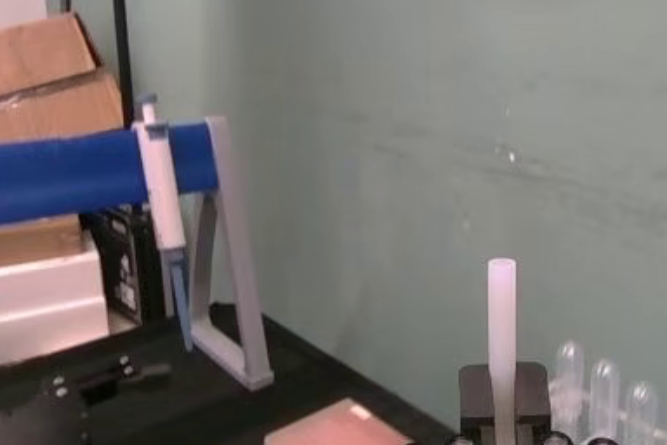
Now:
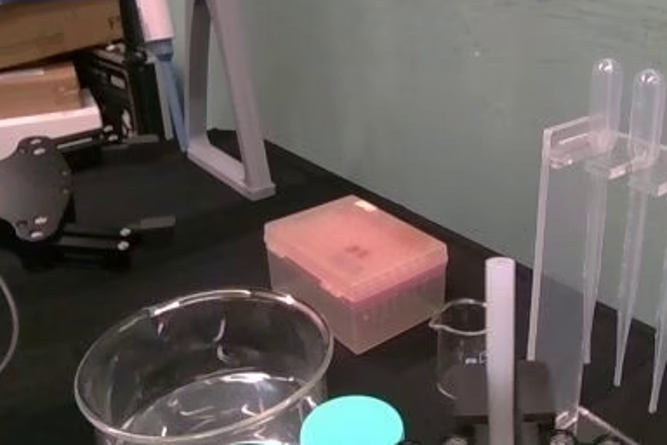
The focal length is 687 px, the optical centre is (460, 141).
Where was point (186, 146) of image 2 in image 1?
[189, 329]
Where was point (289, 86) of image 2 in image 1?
[287, 238]
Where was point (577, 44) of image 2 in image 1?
[560, 222]
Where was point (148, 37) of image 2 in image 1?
[160, 246]
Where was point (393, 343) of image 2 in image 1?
out of view
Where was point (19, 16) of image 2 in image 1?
hidden
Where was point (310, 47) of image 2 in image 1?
[307, 204]
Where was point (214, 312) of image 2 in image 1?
out of view
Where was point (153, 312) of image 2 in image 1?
out of view
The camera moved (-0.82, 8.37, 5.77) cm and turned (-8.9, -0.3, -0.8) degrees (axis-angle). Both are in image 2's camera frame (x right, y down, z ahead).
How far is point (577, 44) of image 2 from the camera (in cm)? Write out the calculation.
Match in image 1: (560, 222)
Lens distortion: small
Without the rotation = (560, 222) rotated by (8.9, 0.3, 0.8) degrees = (563, 116)
Parallax in y = 116 - 44 = 72 px
Pixels from centre = 116 - 141 = -25 px
Depth = (focal length * move down - pixels from centre * move ahead) / parallax = (687 * 8.37 - (-25) * 5.77) / 72 = (5750.19 - (-144.25)) / 72 = 5894.44 / 72 = 81.9 cm
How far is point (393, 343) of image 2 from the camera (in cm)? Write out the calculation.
Match in image 1: out of view, so can't triangulate
Depth by eye ≈ 46.7 cm
